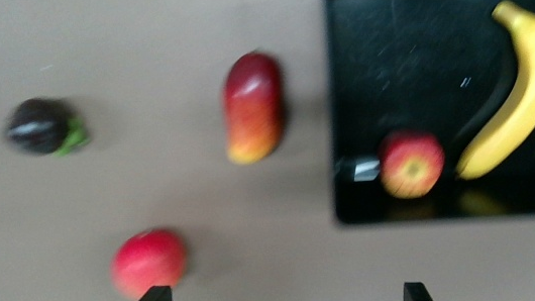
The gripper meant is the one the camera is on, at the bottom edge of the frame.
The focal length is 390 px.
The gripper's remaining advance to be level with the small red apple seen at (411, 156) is 0.244 m.
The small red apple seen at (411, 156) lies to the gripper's right.
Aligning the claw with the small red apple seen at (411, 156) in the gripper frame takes 0.109 m right and 0.029 m up.
